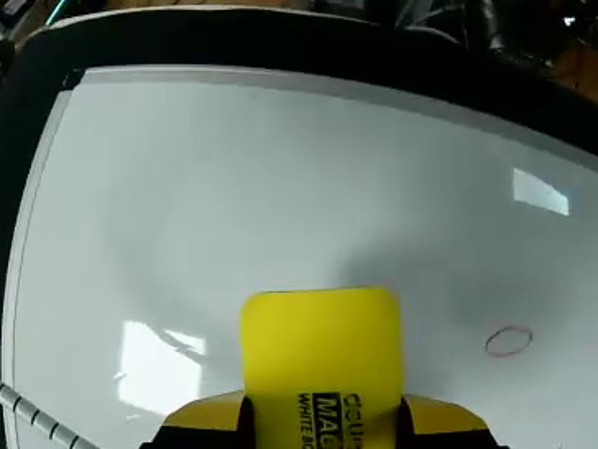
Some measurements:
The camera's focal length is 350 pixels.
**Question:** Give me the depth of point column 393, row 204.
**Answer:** roughly 20.8 centimetres

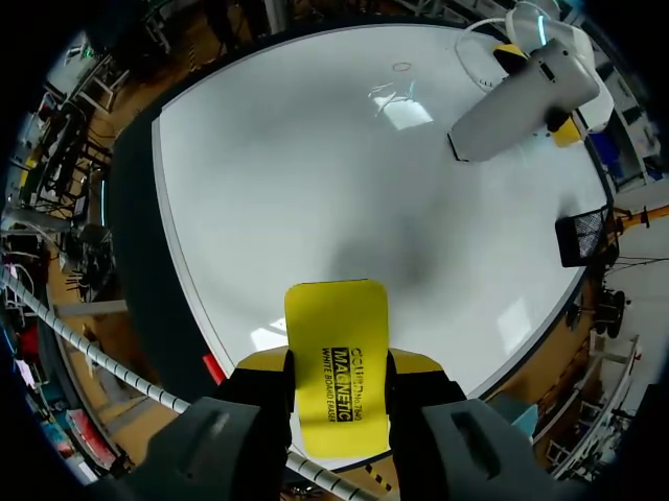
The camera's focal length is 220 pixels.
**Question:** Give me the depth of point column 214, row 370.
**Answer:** roughly 18.5 centimetres

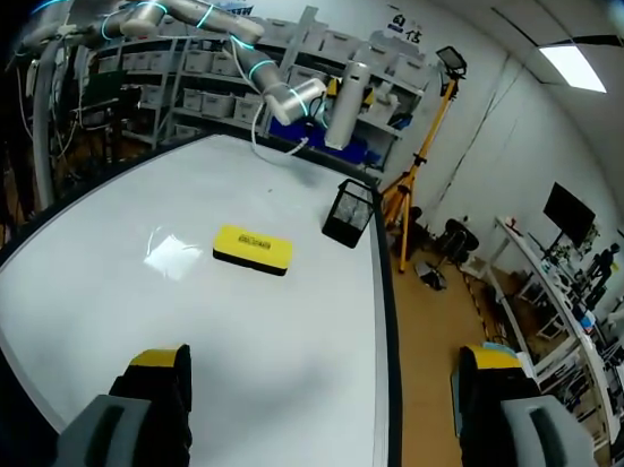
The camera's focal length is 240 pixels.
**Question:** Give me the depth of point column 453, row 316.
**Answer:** roughly 159.9 centimetres

